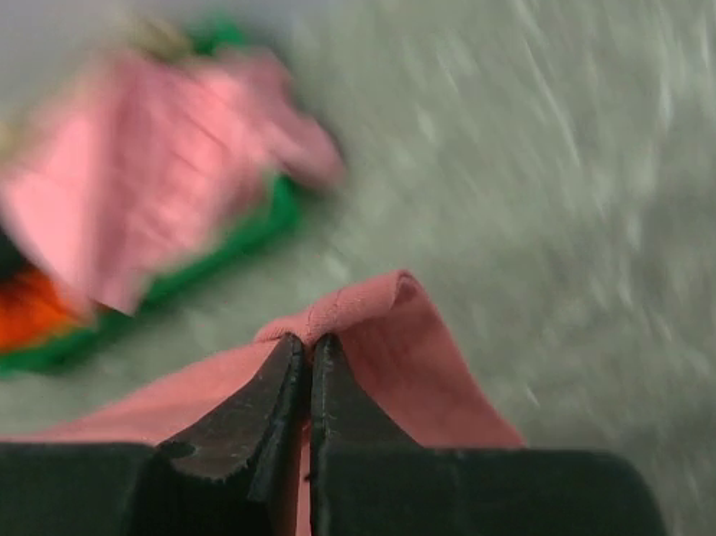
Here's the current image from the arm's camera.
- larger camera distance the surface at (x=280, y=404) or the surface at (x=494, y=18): the surface at (x=494, y=18)
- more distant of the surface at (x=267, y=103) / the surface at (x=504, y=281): the surface at (x=267, y=103)
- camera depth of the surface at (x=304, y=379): 11.4 cm
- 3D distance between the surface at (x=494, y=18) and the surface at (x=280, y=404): 47.3 cm
